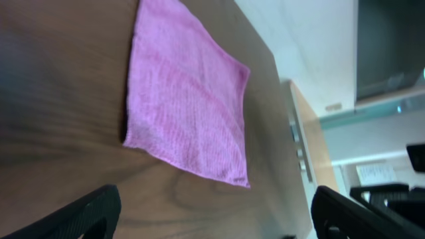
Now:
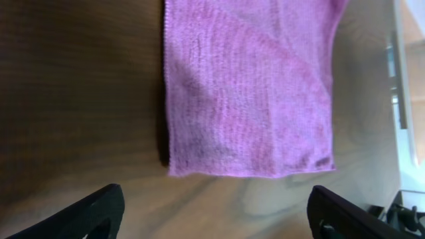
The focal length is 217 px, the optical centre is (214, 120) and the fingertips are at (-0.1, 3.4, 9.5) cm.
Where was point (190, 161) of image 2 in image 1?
[141, 136]
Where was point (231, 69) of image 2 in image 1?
[170, 94]
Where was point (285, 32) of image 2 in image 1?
[208, 82]
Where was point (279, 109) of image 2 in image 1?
[204, 130]
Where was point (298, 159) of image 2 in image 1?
[219, 170]
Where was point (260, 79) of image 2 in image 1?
[190, 107]
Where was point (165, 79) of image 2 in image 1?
[128, 85]
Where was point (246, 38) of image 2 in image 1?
[181, 78]
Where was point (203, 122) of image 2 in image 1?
[150, 121]
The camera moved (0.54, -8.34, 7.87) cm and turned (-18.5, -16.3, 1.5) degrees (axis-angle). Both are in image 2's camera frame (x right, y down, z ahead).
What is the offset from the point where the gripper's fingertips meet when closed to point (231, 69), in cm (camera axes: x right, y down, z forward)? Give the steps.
Match in image 1: (170, 94)
Lens distortion: small
With the camera's turn undone = (170, 94) rotated by (18.5, 16.3, -1.5) degrees = (230, 19)
Disparity in y = 19 - 69 = -50 px
Pixels from centre = 19 - 120 = -101 px
Depth = (focal length * move down - pixels from centre * move ahead) / disparity = (217 * (-8.34) - (-101) * 7.87) / (-50) = (-1809.78 - (-794.87)) / (-50) = -1014.91 / (-50) = 20.3 cm
Right of the camera = (x - centre x) * depth / focal length = (231 - 214) * 20.3 / 217 = 1.6 cm
Down from the camera = (y - centre y) * depth / focal length = (69 - 120) * 20.3 / 217 = -4.8 cm
From the fingertips = (right, down, depth) - fingertips = (1.6, -4.8, 20.3) - (-0.1, 3.4, 9.5) = (1.7, -8.2, 10.8) cm
Between the fingers? no
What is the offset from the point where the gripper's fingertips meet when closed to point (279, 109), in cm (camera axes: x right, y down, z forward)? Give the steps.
Match in image 1: (204, 130)
Lens distortion: small
With the camera's turn undone = (204, 130) rotated by (18.5, 16.3, -1.5) degrees = (267, 57)
Disparity in y = 57 - 109 = -52 px
Pixels from centre = 57 - 120 = -63 px
Depth = (focal length * move down - pixels from centre * move ahead) / disparity = (217 * (-8.34) - (-63) * 7.87) / (-52) = (-1809.78 - (-495.81)) / (-52) = -1313.97 / (-52) = 25.3 cm
Right of the camera ~ 7.7 cm
Down from the camera ~ -1.3 cm
From the fingertips = (right, down, depth) - fingertips = (7.7, -1.3, 25.3) - (-0.1, 3.4, 9.5) = (7.8, -4.7, 15.8) cm
Between the fingers? no
